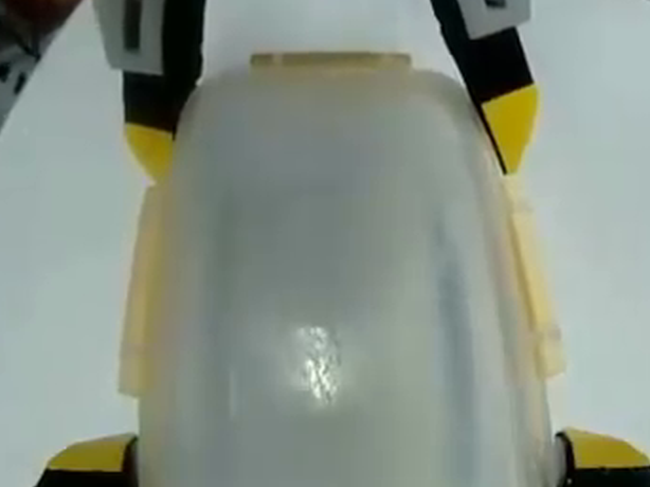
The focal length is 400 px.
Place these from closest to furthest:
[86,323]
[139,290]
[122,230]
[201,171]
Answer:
[139,290] → [201,171] → [86,323] → [122,230]

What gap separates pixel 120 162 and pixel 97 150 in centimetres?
2.3

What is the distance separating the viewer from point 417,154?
0.421ft

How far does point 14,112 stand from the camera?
23.5 centimetres

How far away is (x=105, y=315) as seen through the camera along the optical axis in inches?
6.70

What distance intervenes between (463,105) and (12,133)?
30.1 cm

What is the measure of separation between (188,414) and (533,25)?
1.236 feet

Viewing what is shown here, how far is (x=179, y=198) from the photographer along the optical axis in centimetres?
12.1

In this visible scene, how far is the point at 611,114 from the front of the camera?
239mm

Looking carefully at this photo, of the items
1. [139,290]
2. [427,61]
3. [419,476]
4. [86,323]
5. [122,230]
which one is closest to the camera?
[419,476]

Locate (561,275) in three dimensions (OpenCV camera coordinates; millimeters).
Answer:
(122, 16, 181)

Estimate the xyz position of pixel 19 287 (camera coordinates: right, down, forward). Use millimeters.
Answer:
(-170, 23, 175)

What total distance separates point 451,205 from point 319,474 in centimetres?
8.6

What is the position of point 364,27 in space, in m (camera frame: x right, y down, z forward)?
(0.028, -0.160, 0.265)

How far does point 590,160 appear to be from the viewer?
216mm

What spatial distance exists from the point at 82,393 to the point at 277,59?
170mm

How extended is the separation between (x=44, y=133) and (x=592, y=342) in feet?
1.174

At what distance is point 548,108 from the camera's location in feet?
0.769

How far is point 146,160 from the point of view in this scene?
0.470ft

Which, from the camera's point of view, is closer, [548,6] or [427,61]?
[427,61]

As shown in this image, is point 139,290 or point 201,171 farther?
point 201,171

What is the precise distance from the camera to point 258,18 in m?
0.270

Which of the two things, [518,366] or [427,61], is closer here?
[518,366]
